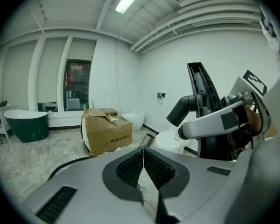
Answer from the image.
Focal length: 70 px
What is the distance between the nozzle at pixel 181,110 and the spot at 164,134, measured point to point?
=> 94.1 cm
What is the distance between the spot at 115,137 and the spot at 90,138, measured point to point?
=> 38.9 cm
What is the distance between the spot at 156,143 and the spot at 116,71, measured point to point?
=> 211.7 cm
